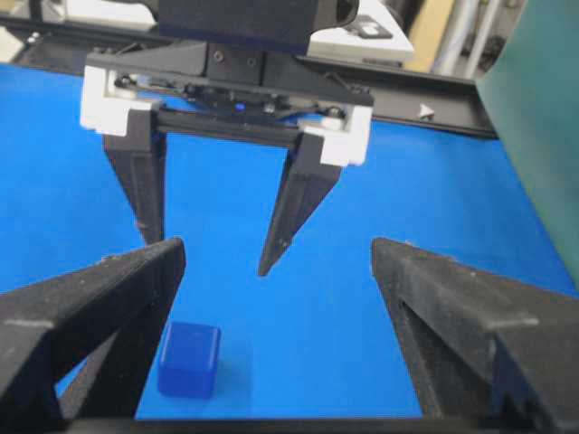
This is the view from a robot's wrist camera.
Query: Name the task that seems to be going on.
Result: Picking up a small block
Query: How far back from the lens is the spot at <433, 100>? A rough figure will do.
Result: It's roughly 90 cm from the lens.
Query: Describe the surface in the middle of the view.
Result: It is a flat, plain, bright blue surface.
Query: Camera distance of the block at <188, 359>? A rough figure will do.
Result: It's about 41 cm away.
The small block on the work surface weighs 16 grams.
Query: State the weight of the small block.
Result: The small block weighs 16 grams.
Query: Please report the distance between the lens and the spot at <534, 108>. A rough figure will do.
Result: Depth: 77 cm.
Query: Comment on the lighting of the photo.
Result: The scene is brightly and fairly evenly lit.
